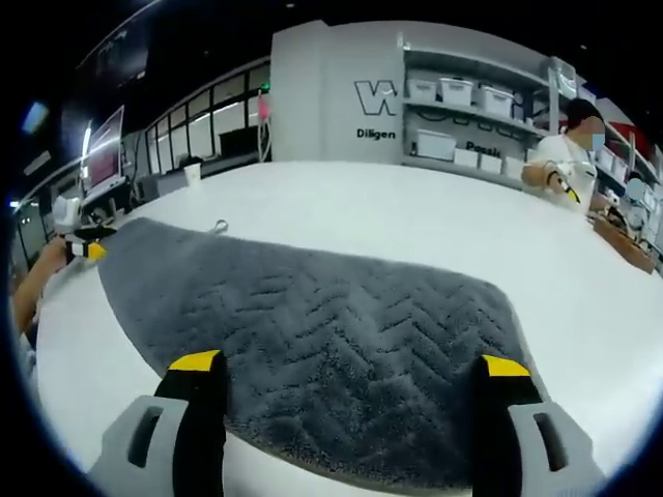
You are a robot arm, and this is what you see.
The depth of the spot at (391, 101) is 2.0 meters.
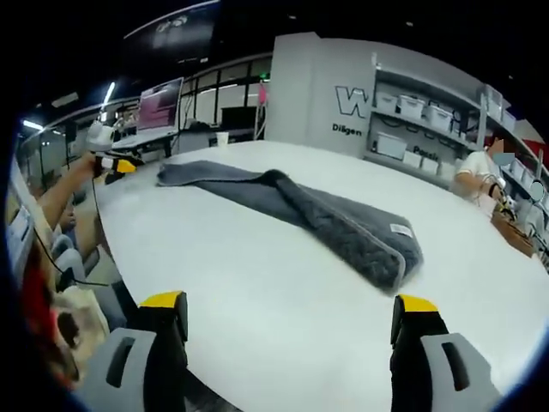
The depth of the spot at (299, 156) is 0.9 meters.
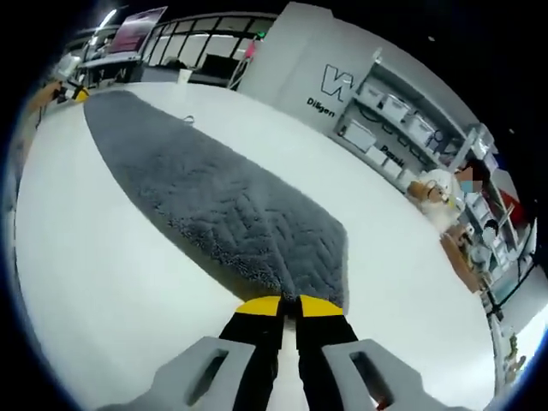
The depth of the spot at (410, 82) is 1.3 meters.
